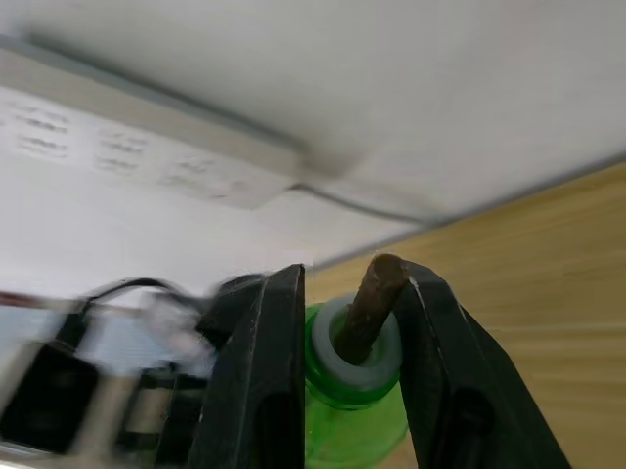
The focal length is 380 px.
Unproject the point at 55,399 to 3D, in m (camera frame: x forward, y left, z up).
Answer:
(0.169, 0.115, -0.073)

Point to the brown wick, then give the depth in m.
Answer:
[371, 304], 0.076 m

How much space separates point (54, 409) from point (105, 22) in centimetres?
18.8

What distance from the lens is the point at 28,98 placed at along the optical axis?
199 millimetres

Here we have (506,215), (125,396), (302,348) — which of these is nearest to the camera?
(302,348)

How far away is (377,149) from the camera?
29.9cm

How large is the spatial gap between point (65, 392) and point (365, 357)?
0.517 ft

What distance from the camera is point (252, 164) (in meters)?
0.27

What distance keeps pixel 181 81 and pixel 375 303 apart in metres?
0.20

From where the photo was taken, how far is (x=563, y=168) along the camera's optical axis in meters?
0.31

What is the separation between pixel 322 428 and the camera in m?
0.09

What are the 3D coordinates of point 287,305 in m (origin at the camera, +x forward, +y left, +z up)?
(0.072, 0.005, -0.013)

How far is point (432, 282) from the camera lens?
3.09 inches

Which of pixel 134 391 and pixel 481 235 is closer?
pixel 134 391

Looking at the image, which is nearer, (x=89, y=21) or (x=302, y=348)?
(x=302, y=348)

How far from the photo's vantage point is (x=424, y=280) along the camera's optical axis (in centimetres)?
7.9

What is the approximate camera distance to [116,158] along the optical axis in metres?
0.24

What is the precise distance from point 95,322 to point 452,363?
199 mm
